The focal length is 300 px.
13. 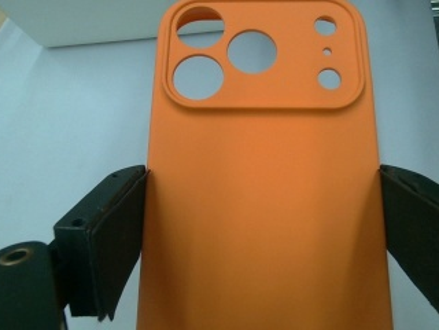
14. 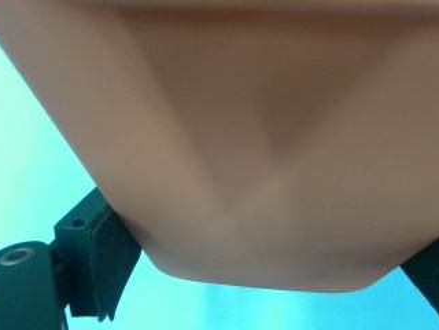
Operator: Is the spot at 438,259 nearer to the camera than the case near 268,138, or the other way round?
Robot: The case near 268,138.
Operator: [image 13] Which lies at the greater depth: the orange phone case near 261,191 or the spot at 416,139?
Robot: The spot at 416,139.
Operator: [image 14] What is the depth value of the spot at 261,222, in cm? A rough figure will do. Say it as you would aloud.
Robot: Seven centimetres.
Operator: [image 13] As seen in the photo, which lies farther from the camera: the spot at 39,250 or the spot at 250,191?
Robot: The spot at 250,191.
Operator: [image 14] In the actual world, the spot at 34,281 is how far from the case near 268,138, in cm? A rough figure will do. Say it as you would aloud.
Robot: Five centimetres.
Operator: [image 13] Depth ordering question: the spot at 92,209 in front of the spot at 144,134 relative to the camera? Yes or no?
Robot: Yes.
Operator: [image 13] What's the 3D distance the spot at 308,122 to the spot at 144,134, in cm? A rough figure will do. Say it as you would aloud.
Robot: Twenty centimetres.
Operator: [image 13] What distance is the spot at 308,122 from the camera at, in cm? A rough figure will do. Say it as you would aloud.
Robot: Nine centimetres.
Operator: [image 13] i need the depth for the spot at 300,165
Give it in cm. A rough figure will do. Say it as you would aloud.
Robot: Eight centimetres.
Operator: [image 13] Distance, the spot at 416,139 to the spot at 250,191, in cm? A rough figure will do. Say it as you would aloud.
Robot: Seventeen centimetres.
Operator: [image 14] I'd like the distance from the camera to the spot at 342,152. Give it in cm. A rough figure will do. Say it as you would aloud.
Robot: Five centimetres.
